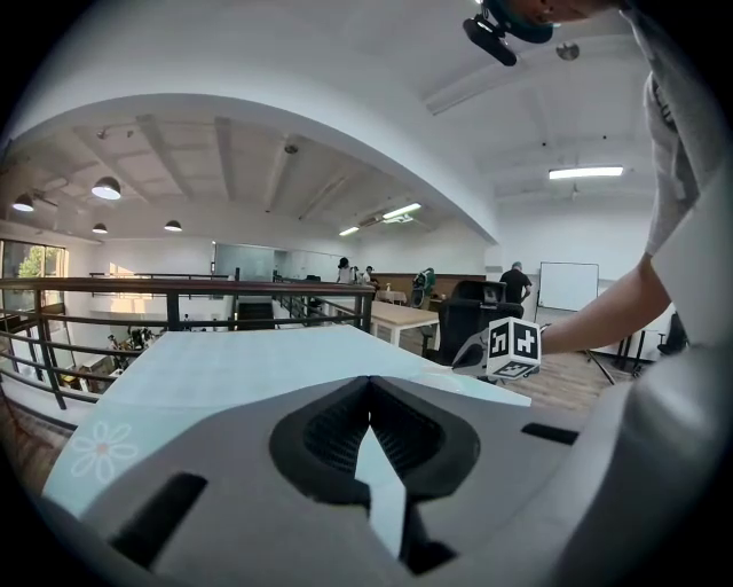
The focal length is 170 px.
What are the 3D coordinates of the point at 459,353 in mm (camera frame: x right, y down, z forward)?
(214, 144, 356)

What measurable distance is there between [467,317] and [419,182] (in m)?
1.467

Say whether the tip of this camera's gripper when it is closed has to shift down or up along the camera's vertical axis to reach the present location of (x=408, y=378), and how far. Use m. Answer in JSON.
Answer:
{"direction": "down", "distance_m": 0.214}

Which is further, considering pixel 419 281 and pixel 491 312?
pixel 419 281

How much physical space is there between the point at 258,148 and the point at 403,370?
450.8cm

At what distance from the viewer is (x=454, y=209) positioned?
207.9 cm

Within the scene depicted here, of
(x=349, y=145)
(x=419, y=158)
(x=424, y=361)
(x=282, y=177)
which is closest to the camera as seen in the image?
(x=424, y=361)

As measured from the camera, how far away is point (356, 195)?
4.391 metres

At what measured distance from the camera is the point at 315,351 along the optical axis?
25.37 inches

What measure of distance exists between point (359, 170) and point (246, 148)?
2477mm

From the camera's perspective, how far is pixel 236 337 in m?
0.656

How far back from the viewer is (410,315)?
63.69 inches

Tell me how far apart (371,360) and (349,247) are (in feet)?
18.750

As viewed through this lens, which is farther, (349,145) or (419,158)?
(419,158)

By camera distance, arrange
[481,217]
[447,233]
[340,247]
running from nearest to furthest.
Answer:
[481,217] < [447,233] < [340,247]

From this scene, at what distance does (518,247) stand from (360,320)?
13.339 feet

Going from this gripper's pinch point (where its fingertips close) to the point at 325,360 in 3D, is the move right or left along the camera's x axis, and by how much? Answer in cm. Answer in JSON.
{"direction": "left", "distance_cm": 15.2}

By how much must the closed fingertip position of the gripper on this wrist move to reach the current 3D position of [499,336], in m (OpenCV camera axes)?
(0.213, 0.022, 0.130)

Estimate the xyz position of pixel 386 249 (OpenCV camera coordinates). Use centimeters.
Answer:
(71.6, -150.0, 607.2)

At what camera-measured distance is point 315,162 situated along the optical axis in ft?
10.182

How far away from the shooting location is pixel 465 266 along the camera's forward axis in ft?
13.507

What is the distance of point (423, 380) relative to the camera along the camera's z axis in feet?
1.529

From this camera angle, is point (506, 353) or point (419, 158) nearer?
point (506, 353)

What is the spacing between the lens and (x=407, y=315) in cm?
160.6

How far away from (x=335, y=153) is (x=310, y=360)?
12.118ft

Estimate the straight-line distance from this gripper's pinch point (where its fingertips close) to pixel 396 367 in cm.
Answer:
51.3

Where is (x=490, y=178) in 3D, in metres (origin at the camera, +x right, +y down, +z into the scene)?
(2.579, -2.348, 2.755)
